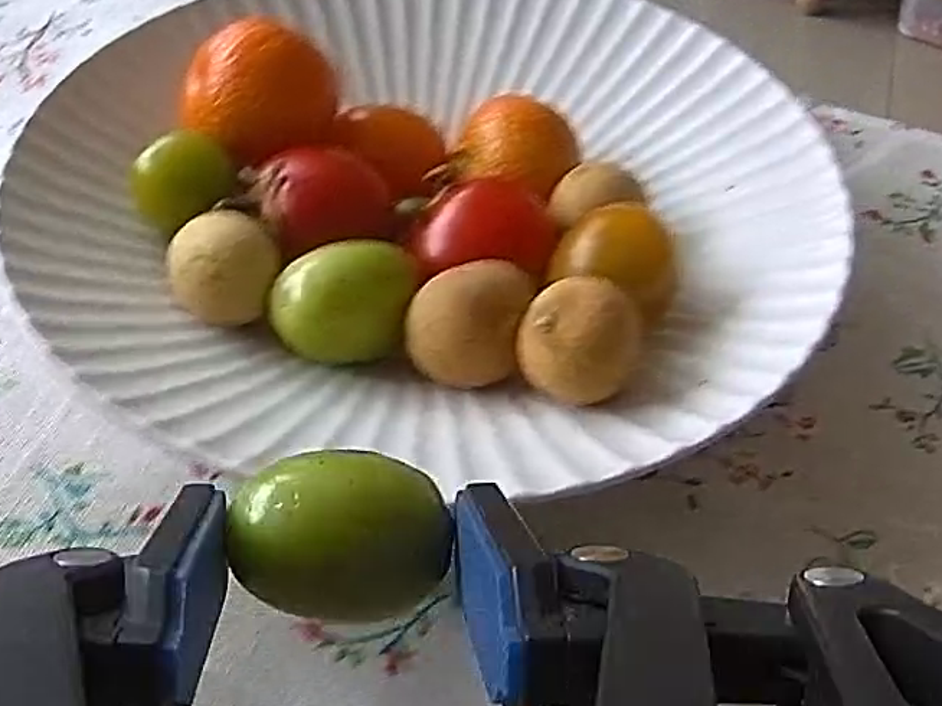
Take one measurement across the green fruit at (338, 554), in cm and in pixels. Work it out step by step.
Actual span ≈ 2.3 cm
Opposite edges: (336, 622), (343, 449)
Apparent span = √((343 − 336)² + (622 − 449)²) = 173 px
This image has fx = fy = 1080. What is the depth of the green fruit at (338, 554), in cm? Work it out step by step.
Depth = focal length × actual span / apparent span = 1080 × 2.3 / 173 = 14.4 cm
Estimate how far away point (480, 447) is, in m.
0.20
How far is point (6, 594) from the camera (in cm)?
8.8
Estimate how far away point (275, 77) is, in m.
0.26
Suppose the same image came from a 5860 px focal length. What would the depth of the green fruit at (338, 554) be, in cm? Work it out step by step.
Depth = focal length × actual span / apparent span = 5860 × 2.3 / 173 = 77.9 cm
